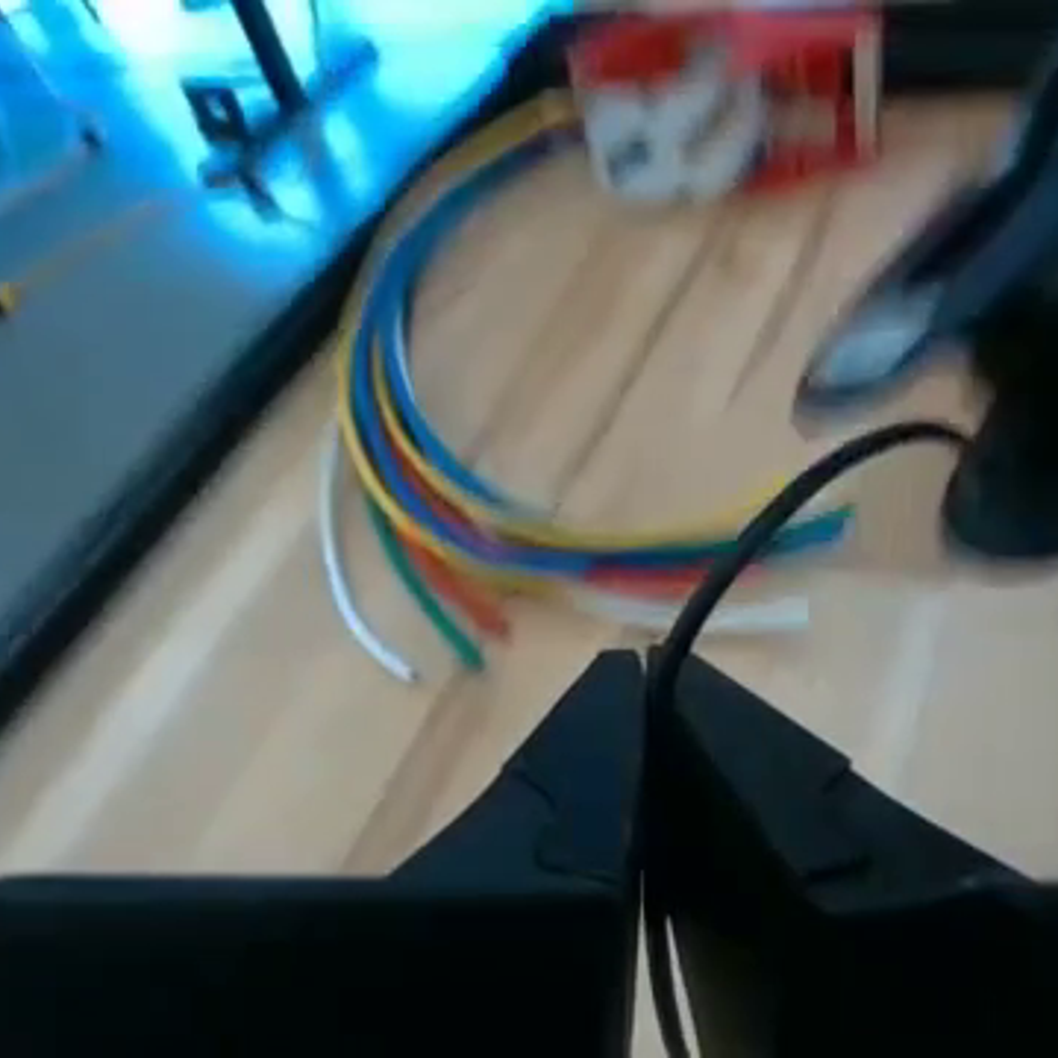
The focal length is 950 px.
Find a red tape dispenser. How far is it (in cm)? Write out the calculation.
Location: (724, 92)
Edges: (584, 109), (877, 103)
Size in the image = √((877 − 584)² + (109 − 103)²) = 293 px
Actual size ≈ 12.5 cm
Distance from the camera = focal length × actual size ÷ size in the image = 950 × 12.5 ÷ 293 = 40.5 cm
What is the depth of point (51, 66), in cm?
367.0
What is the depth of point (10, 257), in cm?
265.2
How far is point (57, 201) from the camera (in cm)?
283.1
